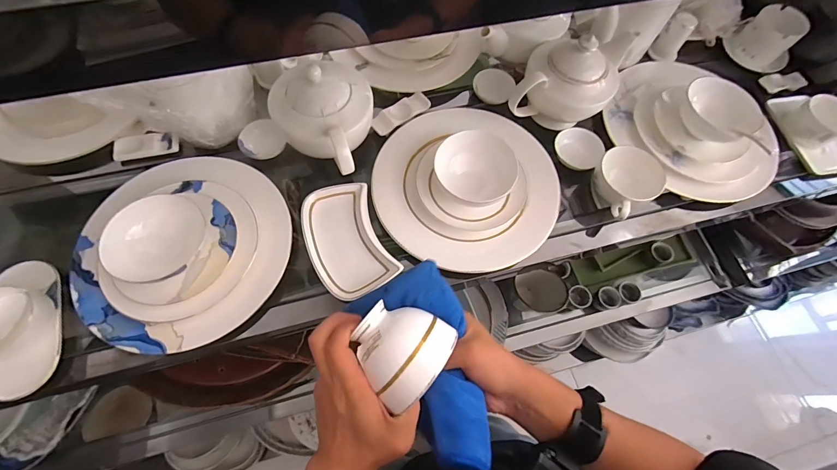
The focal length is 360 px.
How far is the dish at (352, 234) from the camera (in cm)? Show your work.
Edge pixels: (322, 188), (369, 292)
Real span: about 15.2 cm
Apparent span = sqrt((369 - 322)^2 + (292 - 188)^2) = 114 px
Depth = focal length * real span / apparent span = 360 * 15.2 / 114 = 48.0 cm
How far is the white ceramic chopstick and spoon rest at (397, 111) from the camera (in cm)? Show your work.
Edge pixels: (373, 129), (425, 96)
Real span: about 9.6 cm
Apparent span = sqrt((425 - 373)^2 + (129 - 96)^2) = 62 px
Depth = focal length * real span / apparent span = 360 * 9.6 / 62 = 55.7 cm
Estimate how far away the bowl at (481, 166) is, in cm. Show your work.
Edge pixels: (434, 166), (518, 166)
Real span: about 11.2 cm
Apparent span = 518 - 434 = 84 px
Depth = focal length * real span / apparent span = 360 * 11.2 / 84 = 48.0 cm
